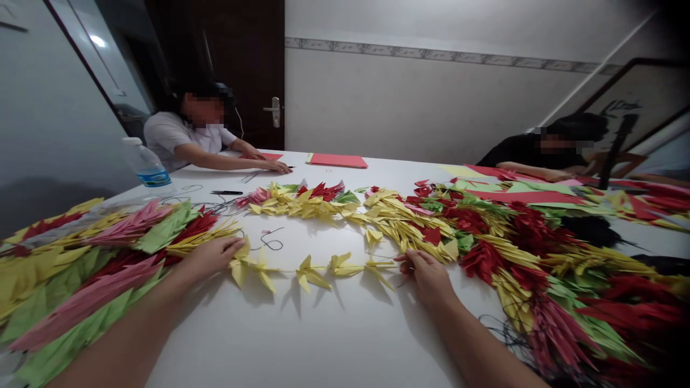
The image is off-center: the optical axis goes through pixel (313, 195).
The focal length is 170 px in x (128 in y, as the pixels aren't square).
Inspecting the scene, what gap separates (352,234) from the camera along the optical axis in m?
0.438

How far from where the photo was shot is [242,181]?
0.685 meters

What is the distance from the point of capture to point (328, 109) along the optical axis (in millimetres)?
1931

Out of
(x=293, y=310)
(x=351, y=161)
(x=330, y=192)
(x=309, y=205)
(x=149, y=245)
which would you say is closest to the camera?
(x=293, y=310)

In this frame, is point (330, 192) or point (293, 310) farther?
point (330, 192)

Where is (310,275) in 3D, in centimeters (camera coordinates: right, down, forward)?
(-0.5, 19.6, 31.3)

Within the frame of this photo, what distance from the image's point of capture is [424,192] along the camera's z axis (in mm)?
666

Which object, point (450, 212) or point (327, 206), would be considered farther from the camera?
point (450, 212)

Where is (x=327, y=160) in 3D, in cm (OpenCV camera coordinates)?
(8.6, -26.2, 98.6)

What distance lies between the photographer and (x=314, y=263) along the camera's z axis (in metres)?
0.345

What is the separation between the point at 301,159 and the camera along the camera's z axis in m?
0.991

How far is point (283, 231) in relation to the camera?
0.429 metres

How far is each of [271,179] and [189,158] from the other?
0.373 metres

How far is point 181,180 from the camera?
684 mm

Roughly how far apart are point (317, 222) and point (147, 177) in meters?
0.505

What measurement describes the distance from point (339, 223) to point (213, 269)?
311mm

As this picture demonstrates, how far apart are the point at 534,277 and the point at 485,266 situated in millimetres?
67

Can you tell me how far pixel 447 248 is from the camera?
379mm

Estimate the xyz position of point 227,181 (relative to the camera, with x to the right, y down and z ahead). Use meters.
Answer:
(-0.338, -0.071, 0.679)

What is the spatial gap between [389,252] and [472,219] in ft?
0.941

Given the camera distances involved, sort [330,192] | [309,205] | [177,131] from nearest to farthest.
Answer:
[309,205], [330,192], [177,131]

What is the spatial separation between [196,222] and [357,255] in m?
0.377

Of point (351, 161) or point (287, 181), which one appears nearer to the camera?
point (287, 181)
